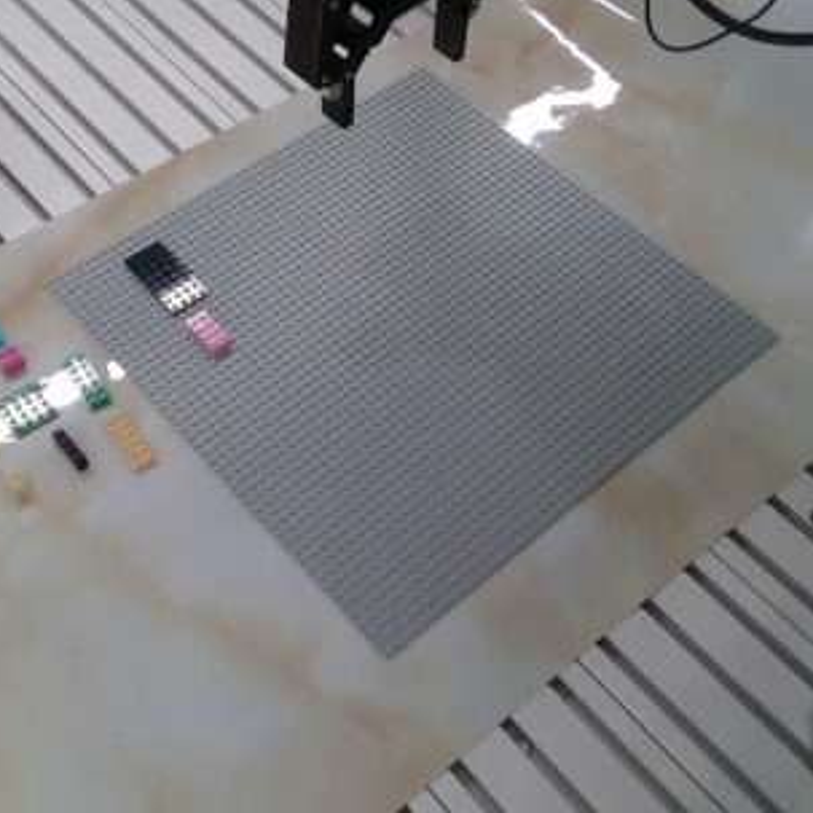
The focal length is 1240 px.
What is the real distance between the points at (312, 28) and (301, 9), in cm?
1.3
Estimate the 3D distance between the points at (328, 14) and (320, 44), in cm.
1.8
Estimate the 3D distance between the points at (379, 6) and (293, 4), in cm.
4.7
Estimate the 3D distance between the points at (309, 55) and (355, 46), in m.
0.030
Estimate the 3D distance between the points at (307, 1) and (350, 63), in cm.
5.0
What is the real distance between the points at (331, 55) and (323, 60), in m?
0.017
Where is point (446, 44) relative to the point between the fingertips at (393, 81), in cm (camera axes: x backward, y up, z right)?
-1.3, 2.6, 3.3
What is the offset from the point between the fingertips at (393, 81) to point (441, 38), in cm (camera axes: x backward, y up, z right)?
-1.5, 2.9, 3.0
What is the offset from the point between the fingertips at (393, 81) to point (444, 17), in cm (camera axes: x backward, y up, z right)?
-0.2, 3.9, 3.1
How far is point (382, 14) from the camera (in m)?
0.668
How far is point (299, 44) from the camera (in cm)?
67.6
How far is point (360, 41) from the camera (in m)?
0.676
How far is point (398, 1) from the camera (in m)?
0.669
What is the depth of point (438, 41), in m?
0.764
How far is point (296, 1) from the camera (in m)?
0.651
